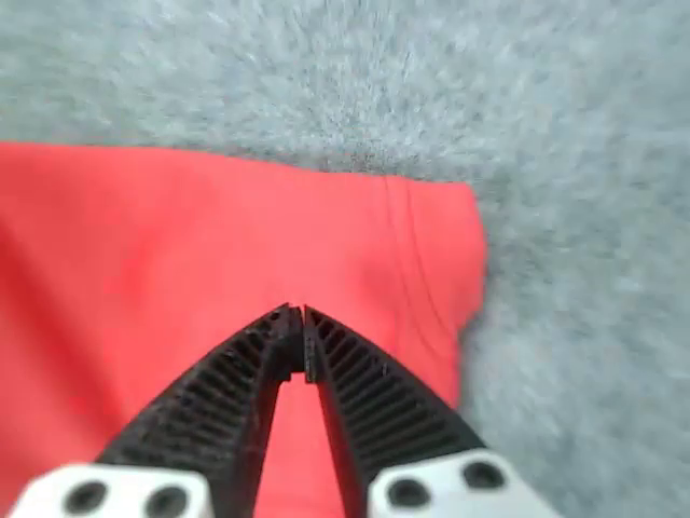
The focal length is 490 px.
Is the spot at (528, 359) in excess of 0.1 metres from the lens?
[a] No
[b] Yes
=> [b] Yes
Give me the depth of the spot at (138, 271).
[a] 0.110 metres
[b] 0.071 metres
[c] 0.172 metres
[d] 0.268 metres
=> [c] 0.172 metres
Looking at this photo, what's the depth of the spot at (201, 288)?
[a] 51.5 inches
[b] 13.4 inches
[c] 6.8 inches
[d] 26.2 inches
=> [c] 6.8 inches
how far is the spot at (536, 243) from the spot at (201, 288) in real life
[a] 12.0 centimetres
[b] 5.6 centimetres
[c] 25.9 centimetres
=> [a] 12.0 centimetres
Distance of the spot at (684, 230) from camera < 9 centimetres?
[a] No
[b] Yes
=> [a] No
